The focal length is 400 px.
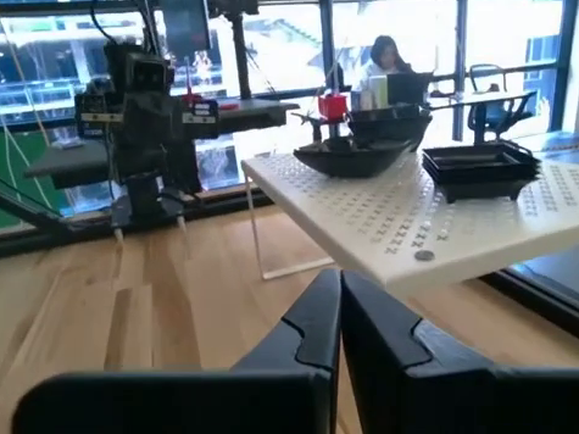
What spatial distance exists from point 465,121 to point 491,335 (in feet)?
12.868

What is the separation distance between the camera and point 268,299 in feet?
1.517

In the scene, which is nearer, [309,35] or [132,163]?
[132,163]

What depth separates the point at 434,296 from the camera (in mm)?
428

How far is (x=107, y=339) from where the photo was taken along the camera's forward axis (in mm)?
418

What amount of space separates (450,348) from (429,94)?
332.1 cm

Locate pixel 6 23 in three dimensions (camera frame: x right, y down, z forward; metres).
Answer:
(-2.260, -1.545, 3.213)

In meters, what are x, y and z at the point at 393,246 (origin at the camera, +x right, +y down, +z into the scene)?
(0.055, 0.016, 0.205)

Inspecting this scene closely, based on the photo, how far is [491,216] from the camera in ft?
0.749

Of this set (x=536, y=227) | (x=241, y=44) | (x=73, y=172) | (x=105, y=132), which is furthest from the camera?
(x=241, y=44)

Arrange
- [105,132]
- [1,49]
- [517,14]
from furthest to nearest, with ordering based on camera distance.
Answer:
[517,14]
[1,49]
[105,132]

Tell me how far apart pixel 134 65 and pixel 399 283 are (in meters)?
0.492

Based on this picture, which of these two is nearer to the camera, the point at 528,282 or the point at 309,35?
the point at 528,282

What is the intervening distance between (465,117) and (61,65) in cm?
368.3

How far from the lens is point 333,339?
0.067 m

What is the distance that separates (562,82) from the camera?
4.164 meters

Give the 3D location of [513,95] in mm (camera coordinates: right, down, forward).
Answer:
(1627, -880, 2769)

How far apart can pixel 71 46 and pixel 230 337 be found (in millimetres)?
3779

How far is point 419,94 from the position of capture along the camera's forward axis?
2743 mm

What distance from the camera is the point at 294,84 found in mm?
3678

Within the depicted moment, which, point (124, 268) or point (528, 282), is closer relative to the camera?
point (528, 282)

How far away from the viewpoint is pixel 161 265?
1.894ft

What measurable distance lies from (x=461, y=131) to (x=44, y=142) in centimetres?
373.2
